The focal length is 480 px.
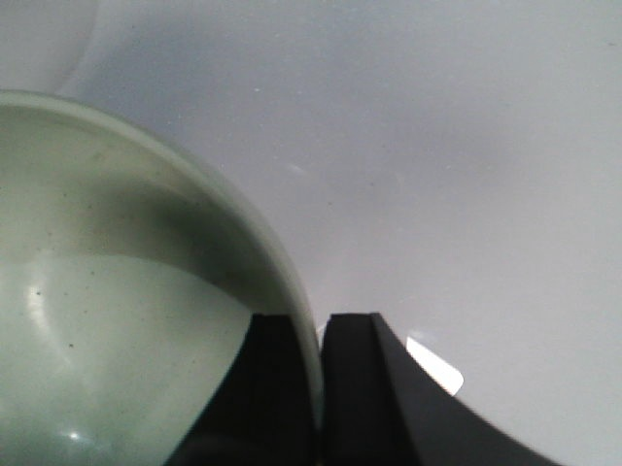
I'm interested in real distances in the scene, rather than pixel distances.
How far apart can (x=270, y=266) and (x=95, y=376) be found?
7.4 cm

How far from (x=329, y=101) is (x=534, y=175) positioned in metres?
0.090

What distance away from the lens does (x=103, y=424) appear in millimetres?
158

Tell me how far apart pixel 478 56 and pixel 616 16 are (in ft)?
0.181

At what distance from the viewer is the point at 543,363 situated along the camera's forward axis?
0.672ft

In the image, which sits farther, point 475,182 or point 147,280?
point 475,182

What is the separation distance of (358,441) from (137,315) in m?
0.105

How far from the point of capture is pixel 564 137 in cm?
19.7

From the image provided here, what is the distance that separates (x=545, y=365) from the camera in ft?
0.672

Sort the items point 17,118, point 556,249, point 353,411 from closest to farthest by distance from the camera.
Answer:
point 353,411 → point 17,118 → point 556,249

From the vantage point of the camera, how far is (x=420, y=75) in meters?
0.202

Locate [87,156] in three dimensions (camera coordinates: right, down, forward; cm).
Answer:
(-6.8, -2.0, 14.8)

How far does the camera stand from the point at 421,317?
0.209 meters

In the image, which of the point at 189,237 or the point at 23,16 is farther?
the point at 23,16

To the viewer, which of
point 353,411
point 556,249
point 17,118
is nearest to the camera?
point 353,411

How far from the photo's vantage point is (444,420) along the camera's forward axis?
0.249 feet

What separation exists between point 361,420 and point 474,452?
20 millimetres

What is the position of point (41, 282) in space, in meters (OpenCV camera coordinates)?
(-0.088, 0.020, 0.159)

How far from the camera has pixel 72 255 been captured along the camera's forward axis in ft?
0.522

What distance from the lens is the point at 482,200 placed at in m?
0.202

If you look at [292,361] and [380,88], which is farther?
[380,88]

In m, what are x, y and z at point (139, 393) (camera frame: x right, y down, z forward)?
(-0.056, 0.057, 0.160)

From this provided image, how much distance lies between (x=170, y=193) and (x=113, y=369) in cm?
6.2
